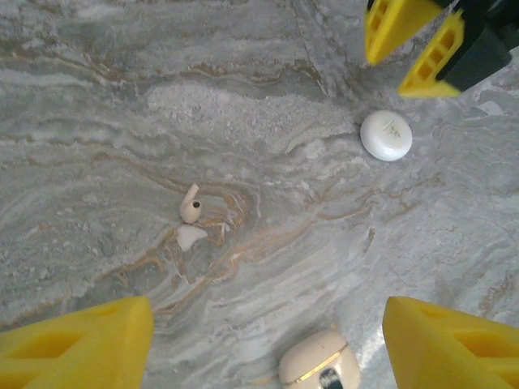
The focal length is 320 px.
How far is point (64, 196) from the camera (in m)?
0.225
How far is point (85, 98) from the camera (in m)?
0.253
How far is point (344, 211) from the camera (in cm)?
27.4
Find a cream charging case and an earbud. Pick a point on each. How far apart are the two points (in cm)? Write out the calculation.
Cream charging case: pixel (321, 362), depth ≈ 20.7 cm
Earbud: pixel (190, 210), depth ≈ 22.7 cm
Gap in the image plane ≈ 13.4 cm
Depth gap = 22.7 − 20.7 = 2.0 cm
Distance = √(gap in the image plane² + depth gap²) = √(13.4² + 2.0²) = 13.5 cm
